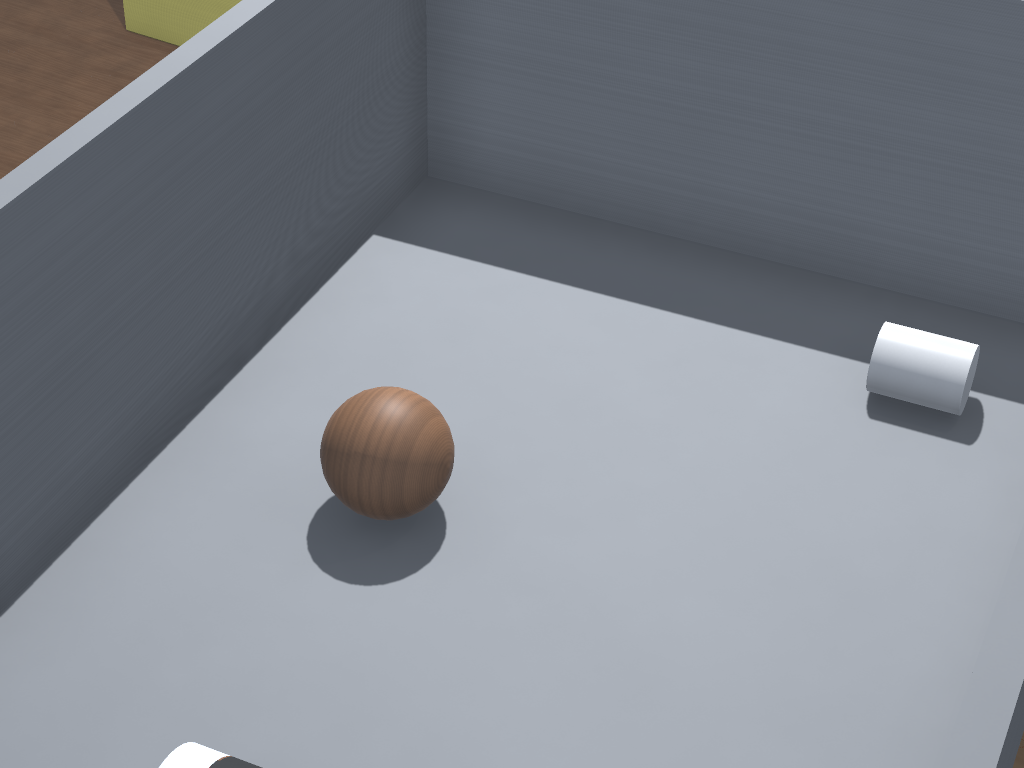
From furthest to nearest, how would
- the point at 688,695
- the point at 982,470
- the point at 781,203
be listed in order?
the point at 781,203, the point at 982,470, the point at 688,695

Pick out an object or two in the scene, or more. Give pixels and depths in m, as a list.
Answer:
- ball [387,453]: 0.747 m

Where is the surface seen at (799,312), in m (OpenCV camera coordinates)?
(0.144, -0.036, 0.916)

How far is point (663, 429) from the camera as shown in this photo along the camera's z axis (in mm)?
838

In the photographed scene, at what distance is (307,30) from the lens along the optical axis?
0.844 m

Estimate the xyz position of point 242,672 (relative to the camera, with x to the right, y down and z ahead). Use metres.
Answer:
(-0.105, 0.112, 0.710)

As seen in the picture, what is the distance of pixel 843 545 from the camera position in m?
0.776

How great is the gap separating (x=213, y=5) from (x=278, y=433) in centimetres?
224.0

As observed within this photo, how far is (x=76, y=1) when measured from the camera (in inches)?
124.88

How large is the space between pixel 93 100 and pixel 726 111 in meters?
2.135

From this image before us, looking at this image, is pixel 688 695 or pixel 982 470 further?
pixel 982 470

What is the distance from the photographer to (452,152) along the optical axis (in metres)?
1.002

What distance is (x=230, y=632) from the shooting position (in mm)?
728

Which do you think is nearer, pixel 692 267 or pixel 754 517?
pixel 754 517

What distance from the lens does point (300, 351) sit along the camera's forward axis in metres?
0.882

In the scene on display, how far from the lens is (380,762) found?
675 millimetres

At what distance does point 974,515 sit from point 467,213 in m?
0.332

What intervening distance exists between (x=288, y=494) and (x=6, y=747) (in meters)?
0.172
